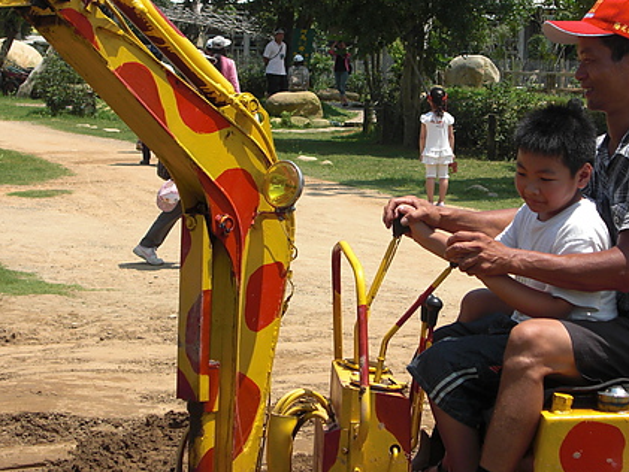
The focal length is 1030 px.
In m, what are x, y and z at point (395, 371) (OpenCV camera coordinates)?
(0.47, 0.79, 6.02)

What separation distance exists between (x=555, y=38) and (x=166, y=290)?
496 cm

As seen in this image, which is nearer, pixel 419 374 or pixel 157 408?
pixel 419 374

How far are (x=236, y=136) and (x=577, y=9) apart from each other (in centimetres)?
1338

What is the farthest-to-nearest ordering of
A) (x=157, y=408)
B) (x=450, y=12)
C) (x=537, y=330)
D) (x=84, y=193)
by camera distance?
(x=450, y=12) > (x=84, y=193) > (x=157, y=408) > (x=537, y=330)

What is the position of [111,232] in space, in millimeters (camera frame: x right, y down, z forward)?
(-2096, -39, 10721)

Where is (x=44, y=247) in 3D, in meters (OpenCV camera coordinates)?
(-2.56, 0.11, 9.88)

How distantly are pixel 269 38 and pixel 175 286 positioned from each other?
1127 inches

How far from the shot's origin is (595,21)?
11.5 feet

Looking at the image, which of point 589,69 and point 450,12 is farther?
point 450,12

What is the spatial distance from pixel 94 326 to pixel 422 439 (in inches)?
138

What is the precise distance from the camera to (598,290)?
128 inches

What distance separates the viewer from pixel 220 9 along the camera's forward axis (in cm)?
3489

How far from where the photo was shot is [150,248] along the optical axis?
9.09 meters

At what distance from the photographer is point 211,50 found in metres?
10.8

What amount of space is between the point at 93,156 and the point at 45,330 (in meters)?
10.9

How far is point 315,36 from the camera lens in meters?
35.1

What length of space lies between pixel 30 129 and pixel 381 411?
1936 cm

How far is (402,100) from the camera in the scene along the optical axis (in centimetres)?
2156

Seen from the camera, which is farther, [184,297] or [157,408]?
[157,408]

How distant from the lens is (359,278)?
331cm

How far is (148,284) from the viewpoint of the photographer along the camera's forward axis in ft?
27.5

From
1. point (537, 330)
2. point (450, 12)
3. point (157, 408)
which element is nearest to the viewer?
point (537, 330)
